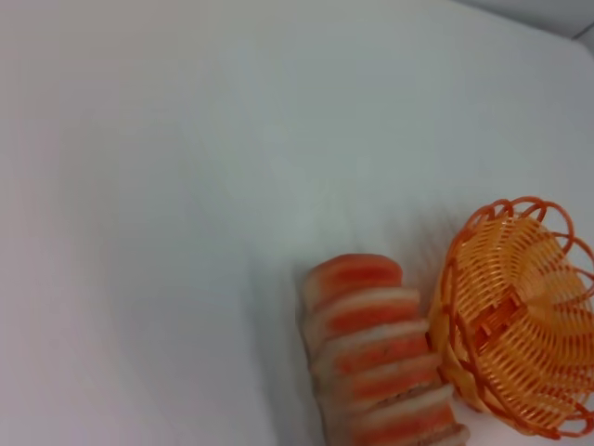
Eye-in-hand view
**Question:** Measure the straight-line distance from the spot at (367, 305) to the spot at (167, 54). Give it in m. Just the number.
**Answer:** 0.158

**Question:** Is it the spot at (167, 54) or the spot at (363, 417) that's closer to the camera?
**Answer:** spot at (363, 417)

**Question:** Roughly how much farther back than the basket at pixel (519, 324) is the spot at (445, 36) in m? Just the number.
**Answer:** 0.154

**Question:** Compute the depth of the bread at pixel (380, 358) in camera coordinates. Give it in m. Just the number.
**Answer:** 0.230

